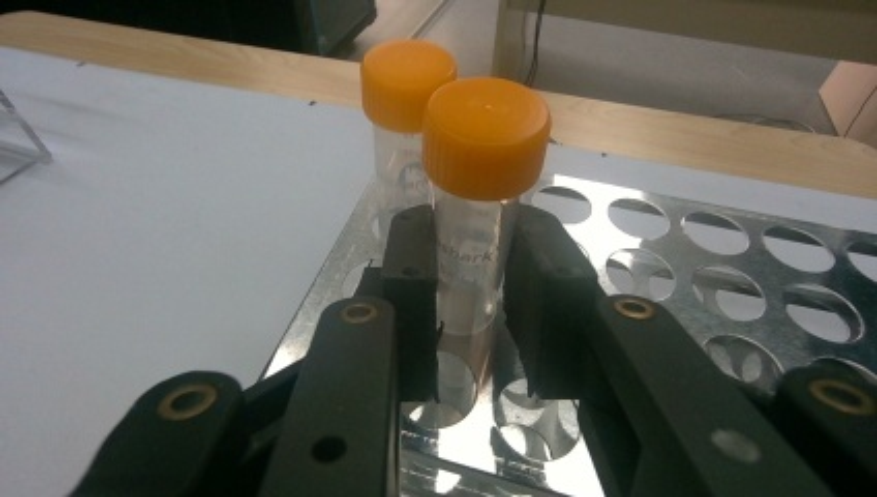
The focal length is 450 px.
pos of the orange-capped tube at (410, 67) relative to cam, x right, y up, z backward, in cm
(-0.6, 3.8, -9.3)
